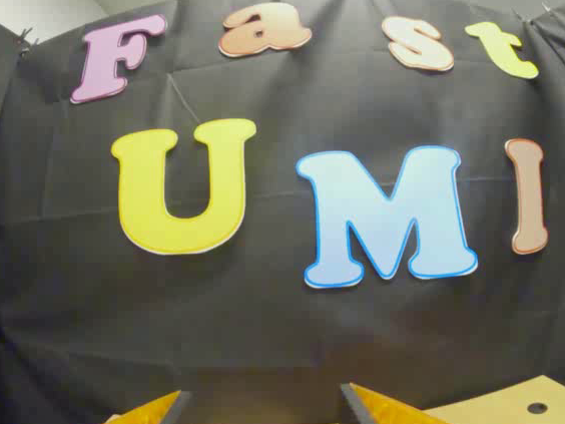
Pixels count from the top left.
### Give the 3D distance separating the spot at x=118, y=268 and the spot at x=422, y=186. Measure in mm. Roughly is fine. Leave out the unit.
780

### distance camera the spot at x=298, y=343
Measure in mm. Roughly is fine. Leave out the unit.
652

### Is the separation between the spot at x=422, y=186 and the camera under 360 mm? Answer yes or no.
No.

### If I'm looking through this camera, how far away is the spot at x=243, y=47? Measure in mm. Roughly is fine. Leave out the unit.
948

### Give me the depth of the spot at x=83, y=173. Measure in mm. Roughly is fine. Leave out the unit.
785

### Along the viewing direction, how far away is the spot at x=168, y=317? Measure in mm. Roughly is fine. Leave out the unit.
672

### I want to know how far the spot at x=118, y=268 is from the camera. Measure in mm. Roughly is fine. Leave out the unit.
709

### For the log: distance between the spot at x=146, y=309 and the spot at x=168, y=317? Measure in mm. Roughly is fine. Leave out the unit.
62

